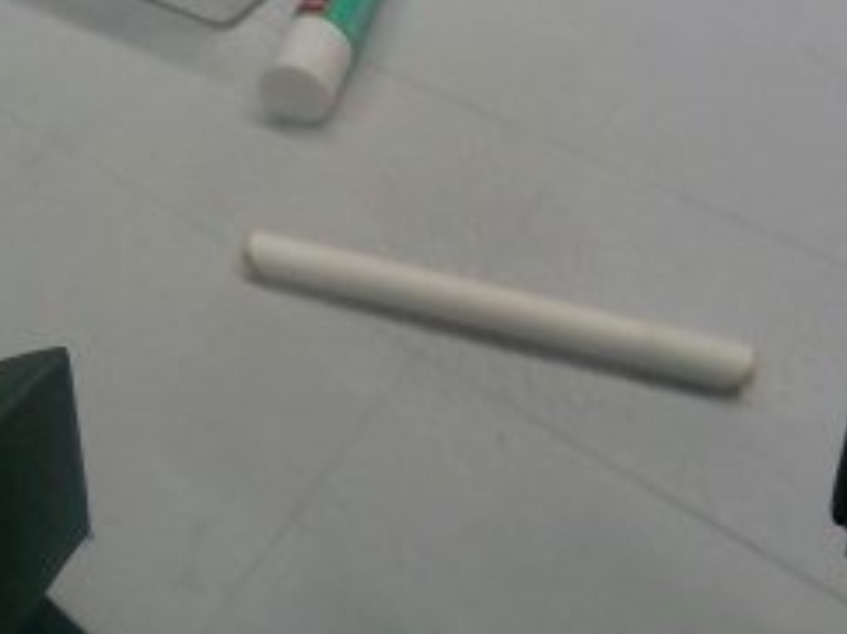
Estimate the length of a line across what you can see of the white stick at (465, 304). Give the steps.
True size ≈ 14.5 cm
Edges: (247, 253), (752, 372)
Size in the image = √((752 − 247)² + (372 − 253)²) = 519 px
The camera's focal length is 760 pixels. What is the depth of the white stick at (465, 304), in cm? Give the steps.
Distance from the camera = focal length × true size / size in the image = 760 × 14.5 / 519 = 21.2 cm
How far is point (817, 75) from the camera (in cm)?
26.6
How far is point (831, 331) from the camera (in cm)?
21.3
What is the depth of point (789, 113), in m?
0.257
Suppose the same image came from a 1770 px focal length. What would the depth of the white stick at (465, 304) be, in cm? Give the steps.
Distance from the camera = focal length × true size / size in the image = 1770 × 14.5 / 519 = 49.5 cm
